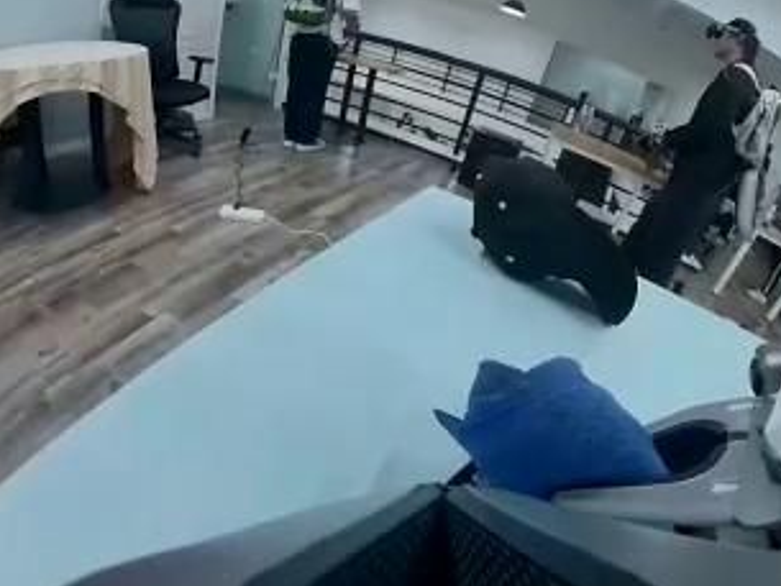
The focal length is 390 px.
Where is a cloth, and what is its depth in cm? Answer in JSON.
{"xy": [549, 418], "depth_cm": 18.3}
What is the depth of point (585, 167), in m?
3.430
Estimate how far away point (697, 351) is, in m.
0.502
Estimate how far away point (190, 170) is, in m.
2.057
